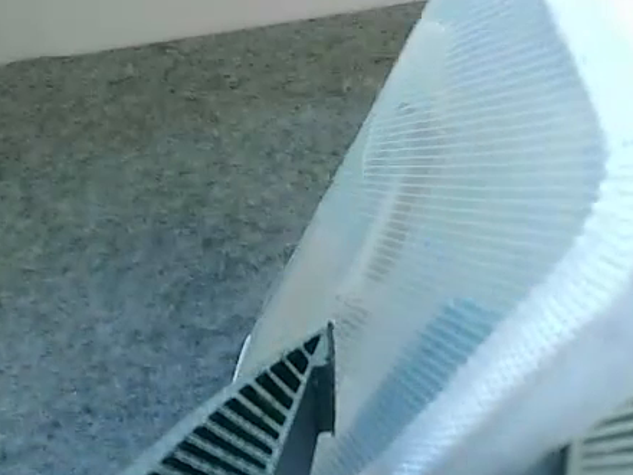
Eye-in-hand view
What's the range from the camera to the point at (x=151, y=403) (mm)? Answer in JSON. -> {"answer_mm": 281}
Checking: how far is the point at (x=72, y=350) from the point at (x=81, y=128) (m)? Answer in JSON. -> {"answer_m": 0.177}
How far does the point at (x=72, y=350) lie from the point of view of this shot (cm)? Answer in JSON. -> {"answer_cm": 30.5}
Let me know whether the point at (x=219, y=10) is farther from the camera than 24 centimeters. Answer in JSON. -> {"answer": true}
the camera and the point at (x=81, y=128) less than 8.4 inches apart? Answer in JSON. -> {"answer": false}
